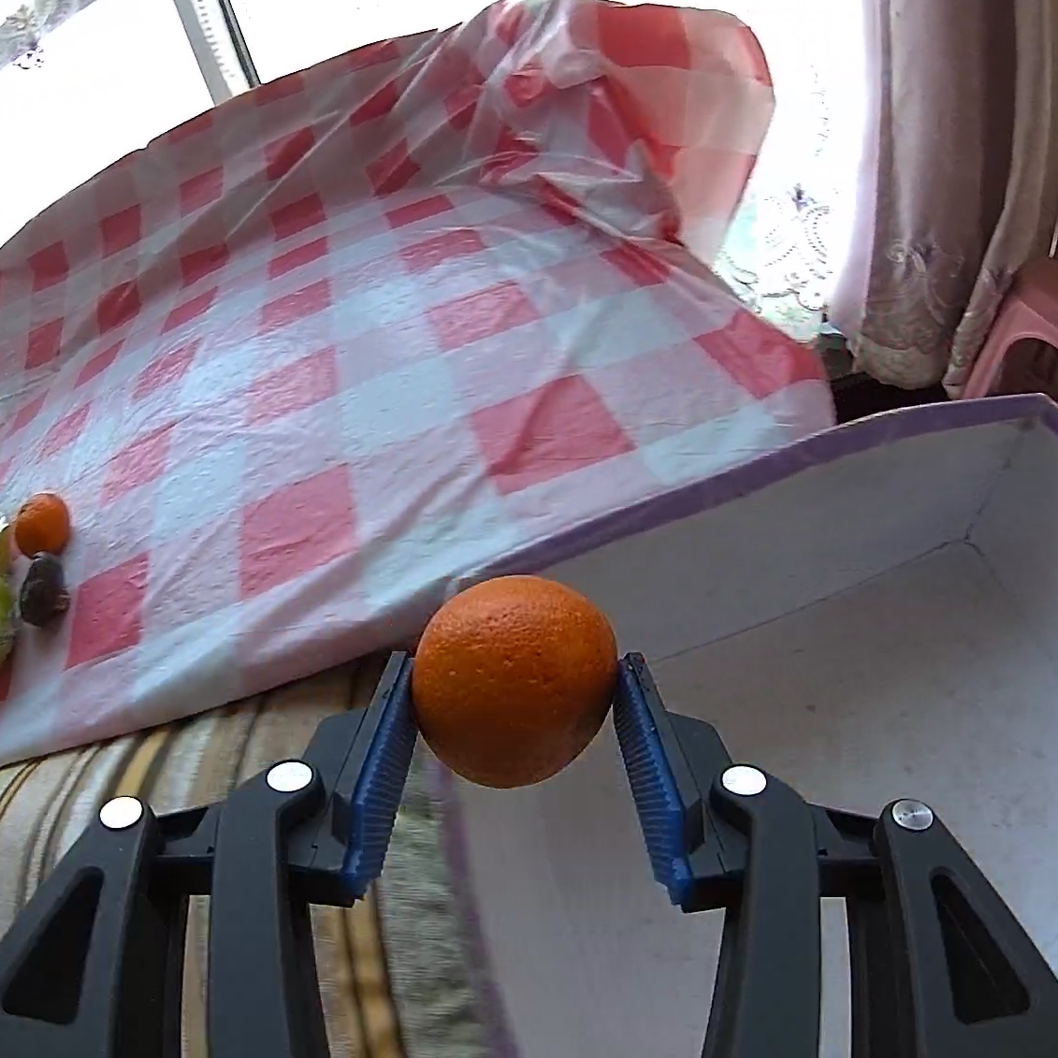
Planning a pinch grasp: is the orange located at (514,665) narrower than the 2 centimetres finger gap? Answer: no
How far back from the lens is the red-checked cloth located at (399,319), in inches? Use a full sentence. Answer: The range from the camera to the red-checked cloth located at (399,319) is 12.5 inches.
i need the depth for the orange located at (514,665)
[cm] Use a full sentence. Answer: The orange located at (514,665) appears at a camera distance of 9.9 centimetres.
